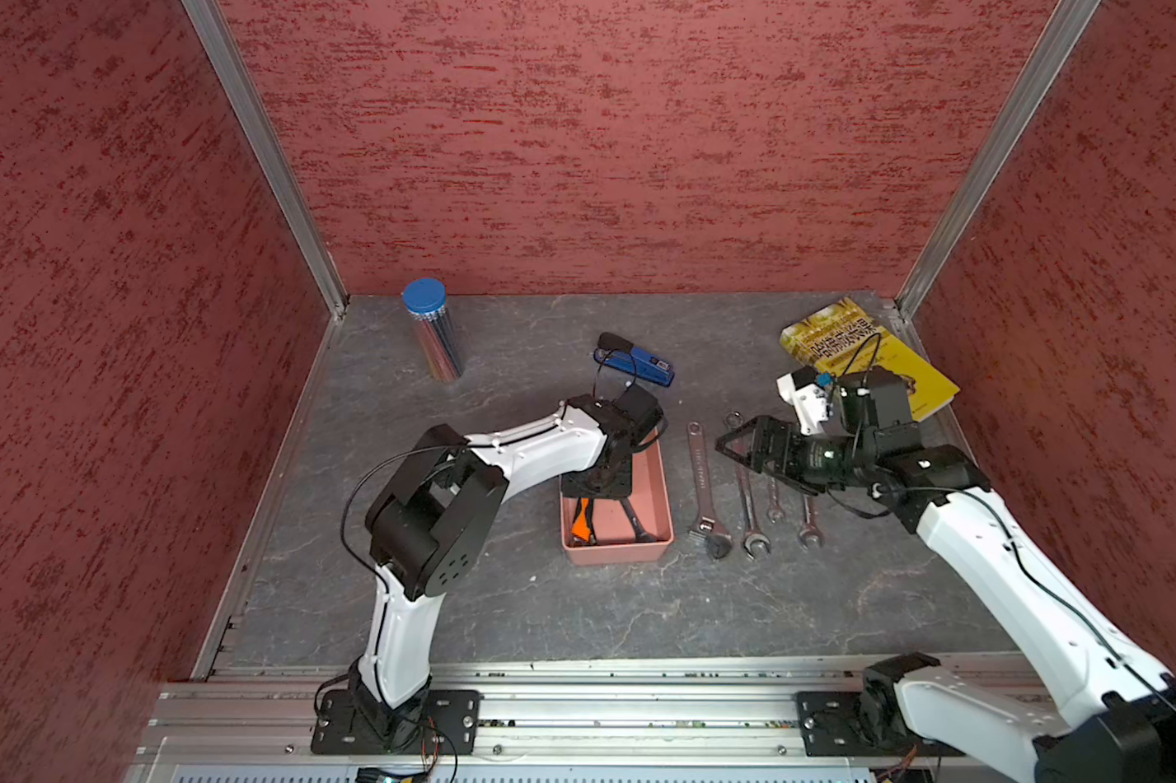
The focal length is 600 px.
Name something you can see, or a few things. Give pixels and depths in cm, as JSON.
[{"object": "long silver combination wrench", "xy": [708, 520], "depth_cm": 92.7}, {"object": "aluminium front rail frame", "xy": [659, 761], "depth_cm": 73.5}, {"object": "blue stapler", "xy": [609, 348], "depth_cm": 112.4}, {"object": "blue capped clear tube", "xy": [424, 299], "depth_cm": 95.4}]
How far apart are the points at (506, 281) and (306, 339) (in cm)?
40.6
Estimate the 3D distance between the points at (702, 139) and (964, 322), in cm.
59.5
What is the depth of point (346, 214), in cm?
111.6
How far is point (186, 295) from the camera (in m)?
0.814
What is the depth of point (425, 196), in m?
1.075
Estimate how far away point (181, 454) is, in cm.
80.6
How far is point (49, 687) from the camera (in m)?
0.616
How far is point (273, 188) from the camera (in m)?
1.025
